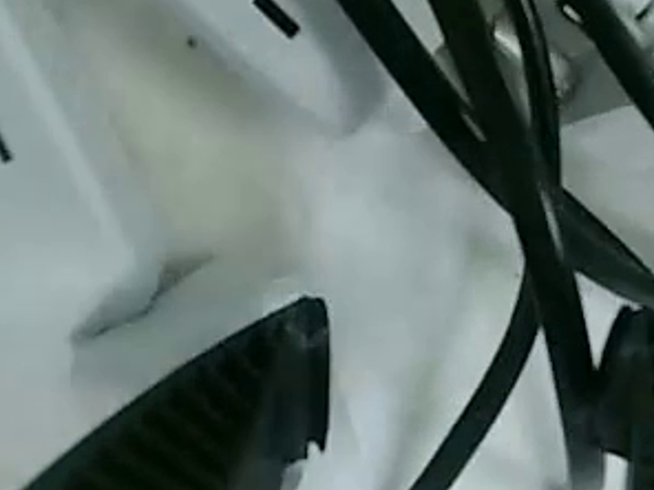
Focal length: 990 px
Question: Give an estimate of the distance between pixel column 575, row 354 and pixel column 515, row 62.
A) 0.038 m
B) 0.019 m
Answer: A

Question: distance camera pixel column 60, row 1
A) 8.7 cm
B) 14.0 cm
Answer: B

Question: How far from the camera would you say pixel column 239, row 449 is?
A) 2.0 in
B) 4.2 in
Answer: B

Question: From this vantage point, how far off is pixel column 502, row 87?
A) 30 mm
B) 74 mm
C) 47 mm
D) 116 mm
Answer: D

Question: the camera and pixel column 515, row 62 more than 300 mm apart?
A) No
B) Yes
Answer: A

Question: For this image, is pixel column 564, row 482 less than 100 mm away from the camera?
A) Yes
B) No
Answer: B

